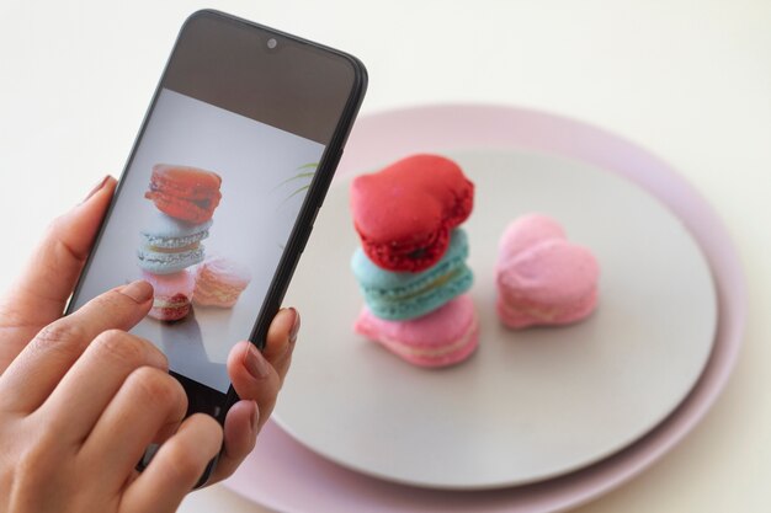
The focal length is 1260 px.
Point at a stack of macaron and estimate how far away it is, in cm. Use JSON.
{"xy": [415, 260], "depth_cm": 49.2}
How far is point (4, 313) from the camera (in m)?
0.44
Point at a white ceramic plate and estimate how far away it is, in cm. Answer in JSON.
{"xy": [508, 372], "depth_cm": 51.4}
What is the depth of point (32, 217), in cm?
62.1
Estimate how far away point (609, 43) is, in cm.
65.5
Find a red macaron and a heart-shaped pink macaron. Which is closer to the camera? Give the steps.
Red macaron: at (410, 210), depth ≈ 47.6 cm
Heart-shaped pink macaron: at (543, 274), depth ≈ 52.4 cm
Depths: 47.6 < 52.4
Closer: red macaron
